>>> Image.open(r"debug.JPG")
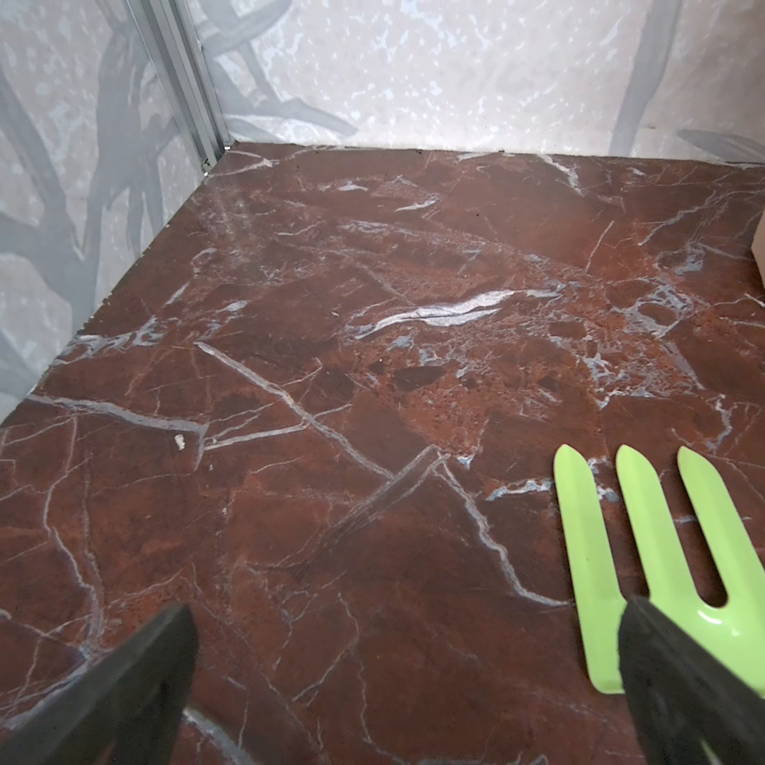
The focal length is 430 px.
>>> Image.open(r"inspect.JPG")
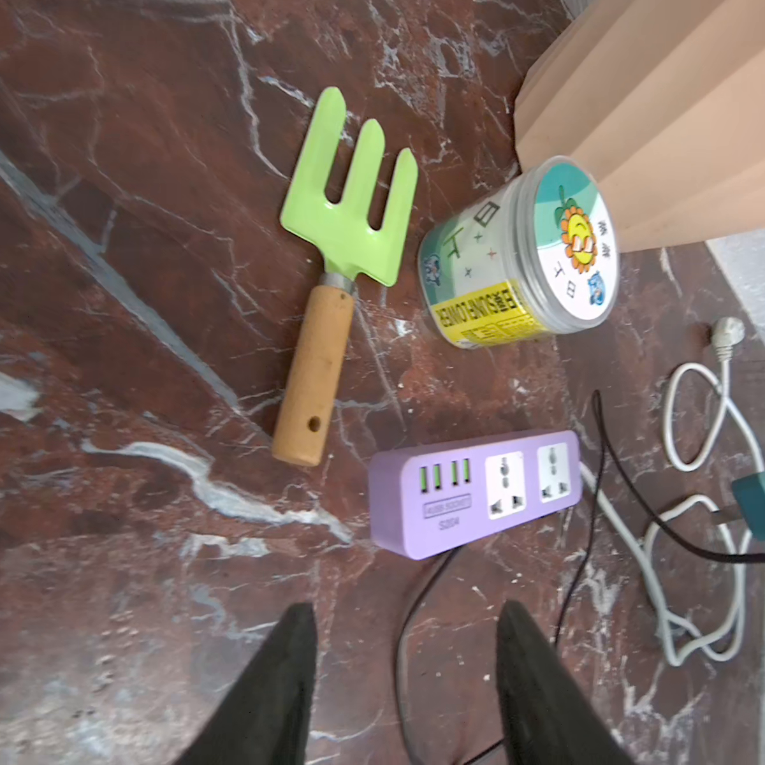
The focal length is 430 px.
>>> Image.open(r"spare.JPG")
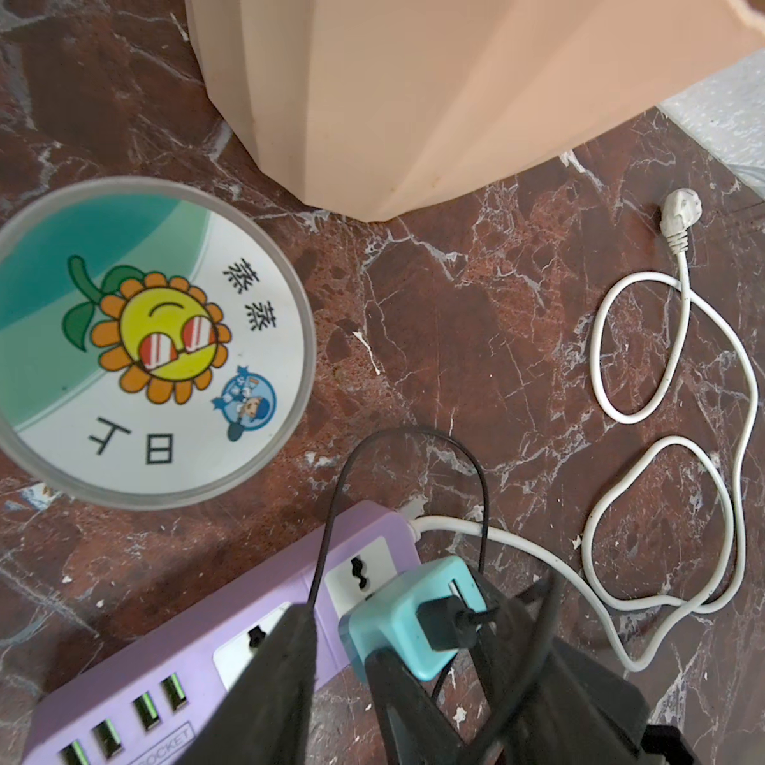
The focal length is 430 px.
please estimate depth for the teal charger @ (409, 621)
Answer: The teal charger @ (409, 621) sits about 0.145 m away.
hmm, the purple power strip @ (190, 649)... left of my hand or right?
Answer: Left, that's it.
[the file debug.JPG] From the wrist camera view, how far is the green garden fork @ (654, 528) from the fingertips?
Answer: Something like 0.124 m.
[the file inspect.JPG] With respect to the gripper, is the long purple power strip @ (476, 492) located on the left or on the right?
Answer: Should be right.
